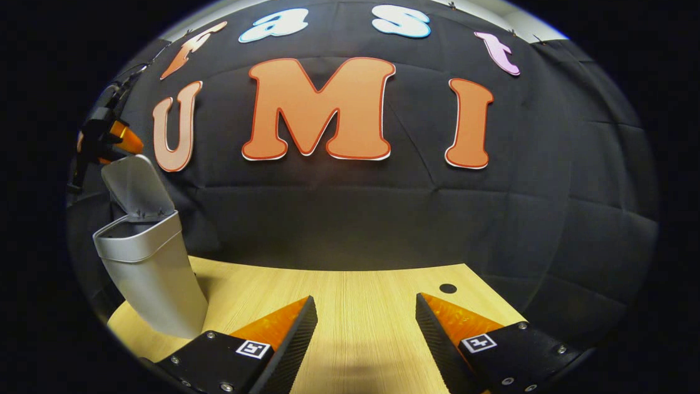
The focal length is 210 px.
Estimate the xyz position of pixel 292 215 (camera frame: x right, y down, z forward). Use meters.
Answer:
(-0.159, 0.055, 0.541)

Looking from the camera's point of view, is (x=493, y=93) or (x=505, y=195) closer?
(x=493, y=93)

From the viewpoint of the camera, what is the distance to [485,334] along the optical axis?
0.183 feet

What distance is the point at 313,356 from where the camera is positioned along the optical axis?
28.2 cm

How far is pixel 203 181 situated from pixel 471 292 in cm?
89.4

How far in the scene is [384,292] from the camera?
20.14 inches

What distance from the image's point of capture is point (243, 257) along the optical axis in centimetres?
57.4

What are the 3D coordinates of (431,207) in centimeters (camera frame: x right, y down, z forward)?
(23.9, 3.3, 55.5)

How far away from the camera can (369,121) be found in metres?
0.472

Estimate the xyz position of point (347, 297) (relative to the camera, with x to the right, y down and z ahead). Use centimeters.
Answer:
(-1.1, 31.3, 49.5)

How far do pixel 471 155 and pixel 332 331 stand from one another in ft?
2.142

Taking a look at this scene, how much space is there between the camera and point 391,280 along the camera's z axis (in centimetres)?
57.0

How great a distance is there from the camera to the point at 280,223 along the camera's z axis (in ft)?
1.796

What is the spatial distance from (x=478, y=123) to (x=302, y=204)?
58.5 centimetres

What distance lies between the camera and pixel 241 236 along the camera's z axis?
550mm

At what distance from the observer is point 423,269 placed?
62.6cm

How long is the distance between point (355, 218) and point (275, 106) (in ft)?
1.338

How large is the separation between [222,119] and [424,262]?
0.805 m

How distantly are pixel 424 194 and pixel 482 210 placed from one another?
238 mm

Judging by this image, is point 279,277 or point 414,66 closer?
point 414,66
